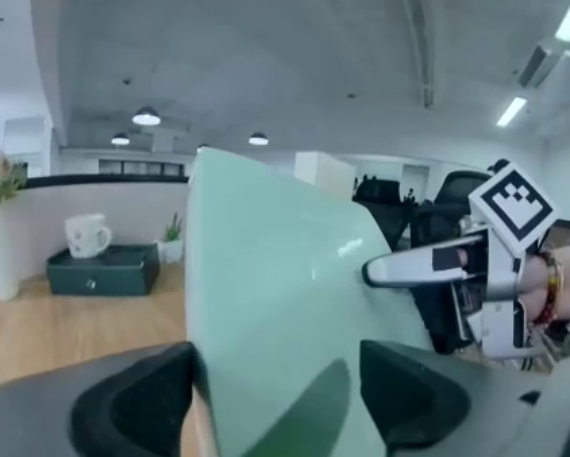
(1) From the camera, how far is pixel <351, 116> in meters? Digits only.
Solution: 5.1
(2) Of pixel <384, 85> and pixel <376, 204>, which one is farther from the camera?
Solution: pixel <384, 85>
(3) Along the viewing direction, how far away is pixel <455, 130> in meters? Digits only.
Solution: 3.7
